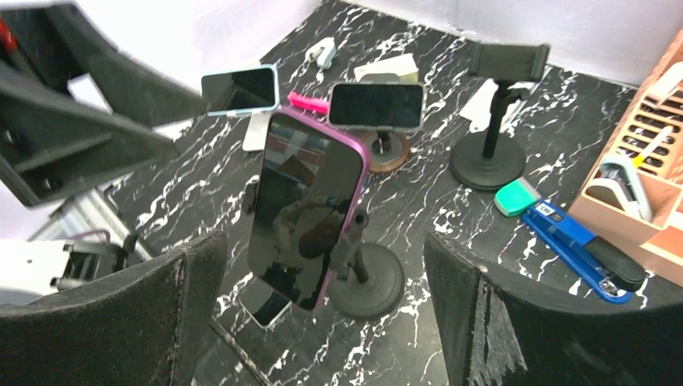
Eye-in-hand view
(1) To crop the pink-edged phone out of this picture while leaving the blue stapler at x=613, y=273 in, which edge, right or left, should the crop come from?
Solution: Left.
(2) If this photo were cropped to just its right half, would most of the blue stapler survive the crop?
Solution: Yes.
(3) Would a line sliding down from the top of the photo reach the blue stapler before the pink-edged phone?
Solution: No.
